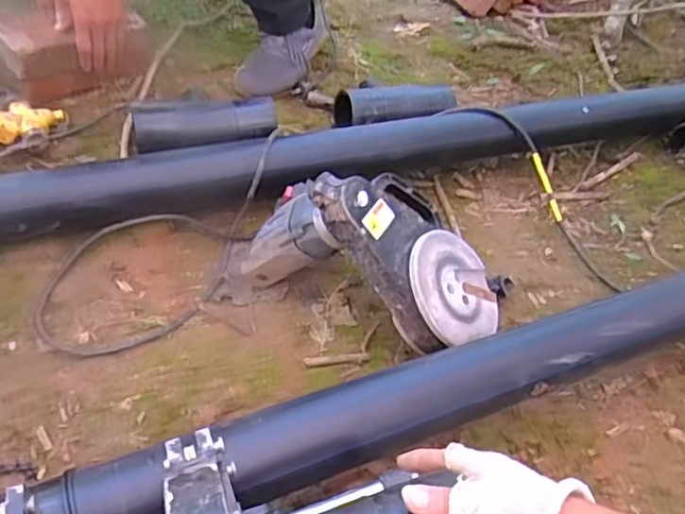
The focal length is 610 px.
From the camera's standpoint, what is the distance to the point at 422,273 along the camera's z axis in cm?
78.1

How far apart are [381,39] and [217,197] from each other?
0.720 metres

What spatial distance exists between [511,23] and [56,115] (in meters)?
1.107

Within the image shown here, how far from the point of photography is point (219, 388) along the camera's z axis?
774mm

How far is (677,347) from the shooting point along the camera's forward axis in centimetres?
94.2

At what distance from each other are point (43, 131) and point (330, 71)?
573 mm

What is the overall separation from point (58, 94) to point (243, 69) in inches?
13.00

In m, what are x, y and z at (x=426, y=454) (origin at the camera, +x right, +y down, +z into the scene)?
(0.068, 0.159, 0.492)

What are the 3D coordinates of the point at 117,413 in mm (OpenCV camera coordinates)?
(-275, 192, 746)

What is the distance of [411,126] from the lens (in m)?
1.030

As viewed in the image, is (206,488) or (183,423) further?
(183,423)

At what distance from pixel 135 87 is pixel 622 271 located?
3.017ft

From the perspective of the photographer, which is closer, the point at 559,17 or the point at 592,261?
the point at 592,261

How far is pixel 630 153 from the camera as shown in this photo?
1259mm

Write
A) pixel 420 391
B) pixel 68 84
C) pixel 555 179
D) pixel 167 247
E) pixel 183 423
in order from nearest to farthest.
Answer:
1. pixel 420 391
2. pixel 183 423
3. pixel 167 247
4. pixel 68 84
5. pixel 555 179

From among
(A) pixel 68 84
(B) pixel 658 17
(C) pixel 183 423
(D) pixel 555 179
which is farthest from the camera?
(B) pixel 658 17

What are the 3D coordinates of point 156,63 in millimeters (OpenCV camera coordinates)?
(-346, -360, 1134)

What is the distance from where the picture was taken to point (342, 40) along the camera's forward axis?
1370mm

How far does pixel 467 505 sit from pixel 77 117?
0.909 meters

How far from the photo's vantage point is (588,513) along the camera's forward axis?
0.390 metres

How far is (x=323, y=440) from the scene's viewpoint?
0.630 metres

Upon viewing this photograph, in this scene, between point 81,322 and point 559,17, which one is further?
point 559,17

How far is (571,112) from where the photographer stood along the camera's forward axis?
3.794 feet
